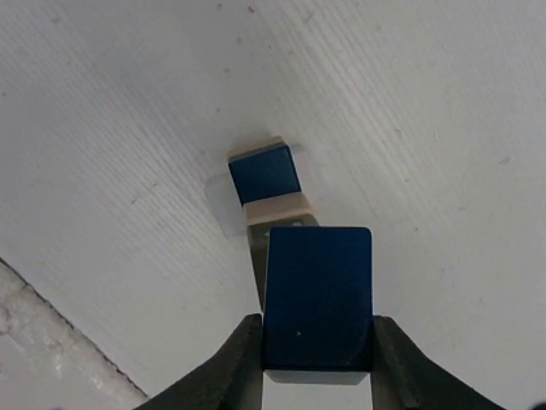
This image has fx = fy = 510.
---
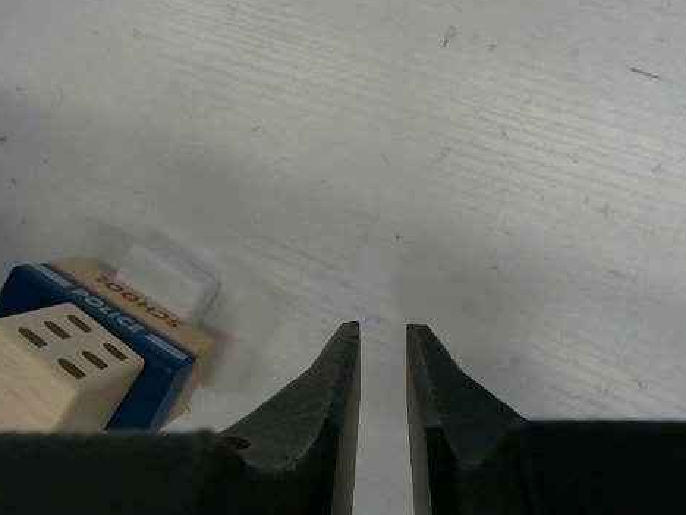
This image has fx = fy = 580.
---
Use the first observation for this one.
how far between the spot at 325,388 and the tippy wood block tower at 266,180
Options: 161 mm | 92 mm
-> 161 mm
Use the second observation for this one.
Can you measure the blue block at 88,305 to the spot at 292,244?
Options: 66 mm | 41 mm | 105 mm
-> 66 mm
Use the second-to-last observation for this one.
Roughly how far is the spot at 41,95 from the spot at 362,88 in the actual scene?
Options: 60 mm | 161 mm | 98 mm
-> 161 mm
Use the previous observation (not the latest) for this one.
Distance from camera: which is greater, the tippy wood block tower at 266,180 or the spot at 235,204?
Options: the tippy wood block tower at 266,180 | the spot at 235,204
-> the spot at 235,204
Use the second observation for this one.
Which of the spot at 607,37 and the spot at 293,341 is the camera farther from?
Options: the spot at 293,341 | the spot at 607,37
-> the spot at 293,341
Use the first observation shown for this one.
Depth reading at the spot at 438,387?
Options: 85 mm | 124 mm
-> 85 mm
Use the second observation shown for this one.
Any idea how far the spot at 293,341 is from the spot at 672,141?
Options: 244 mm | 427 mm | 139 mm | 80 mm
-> 139 mm
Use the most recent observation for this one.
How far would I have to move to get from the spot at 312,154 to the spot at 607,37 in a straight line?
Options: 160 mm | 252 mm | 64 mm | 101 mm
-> 101 mm
